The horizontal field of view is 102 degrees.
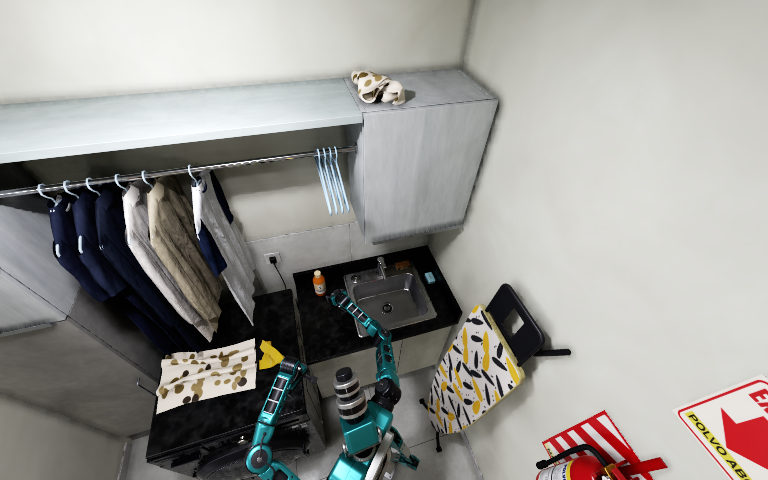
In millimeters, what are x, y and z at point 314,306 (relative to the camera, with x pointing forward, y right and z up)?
(1939, -431, -412)

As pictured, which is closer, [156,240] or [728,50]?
[728,50]

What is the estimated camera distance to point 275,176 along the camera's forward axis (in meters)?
1.465

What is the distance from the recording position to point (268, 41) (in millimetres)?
1084

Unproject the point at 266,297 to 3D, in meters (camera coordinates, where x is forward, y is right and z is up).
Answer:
(1.857, -0.697, -0.341)

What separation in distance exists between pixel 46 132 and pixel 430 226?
1374 millimetres

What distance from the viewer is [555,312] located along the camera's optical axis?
1088mm

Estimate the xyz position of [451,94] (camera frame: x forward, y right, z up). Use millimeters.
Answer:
(1158, 250, 539)

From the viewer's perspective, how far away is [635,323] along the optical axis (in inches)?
31.96

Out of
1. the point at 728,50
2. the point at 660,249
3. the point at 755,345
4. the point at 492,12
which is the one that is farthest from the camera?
the point at 492,12

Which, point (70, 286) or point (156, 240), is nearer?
point (156, 240)

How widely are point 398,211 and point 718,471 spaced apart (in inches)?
45.92

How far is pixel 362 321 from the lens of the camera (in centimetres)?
165.4

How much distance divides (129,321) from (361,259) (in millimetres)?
1264

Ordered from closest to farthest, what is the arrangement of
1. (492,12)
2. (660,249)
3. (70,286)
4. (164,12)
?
(660,249)
(164,12)
(492,12)
(70,286)

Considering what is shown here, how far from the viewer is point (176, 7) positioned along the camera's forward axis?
3.133ft

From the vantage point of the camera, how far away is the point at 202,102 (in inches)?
41.30

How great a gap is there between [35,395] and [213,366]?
0.790 meters

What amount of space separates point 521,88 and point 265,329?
1.637m

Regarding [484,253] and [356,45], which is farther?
[484,253]

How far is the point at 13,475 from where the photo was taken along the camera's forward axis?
1369mm

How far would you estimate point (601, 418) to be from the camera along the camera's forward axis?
3.206ft

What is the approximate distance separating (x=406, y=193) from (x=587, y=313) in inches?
30.42
